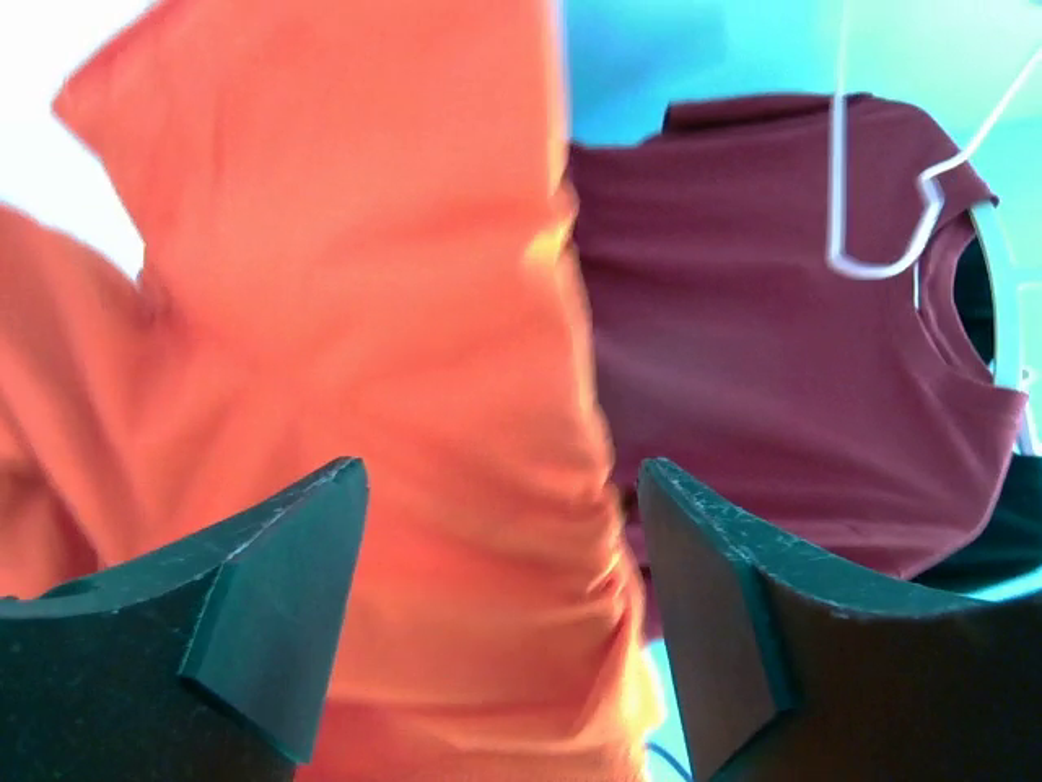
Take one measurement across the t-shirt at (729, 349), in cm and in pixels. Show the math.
Physical span ≈ 27.4 cm
Opposite edges: (599, 370), (956, 315)
Span in pixels = √((956 - 599)² + (370 - 315)²) = 361 px
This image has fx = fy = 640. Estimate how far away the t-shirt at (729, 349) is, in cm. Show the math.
Depth = focal length · physical span / span in pixels = 640 · 27.4 / 361 = 48.6 cm
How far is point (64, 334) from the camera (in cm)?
22.2
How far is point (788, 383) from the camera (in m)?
0.48
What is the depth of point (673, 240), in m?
0.58
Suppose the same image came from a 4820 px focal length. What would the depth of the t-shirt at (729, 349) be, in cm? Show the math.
Depth = focal length · physical span / span in pixels = 4820 · 27.4 / 361 = 365.8 cm
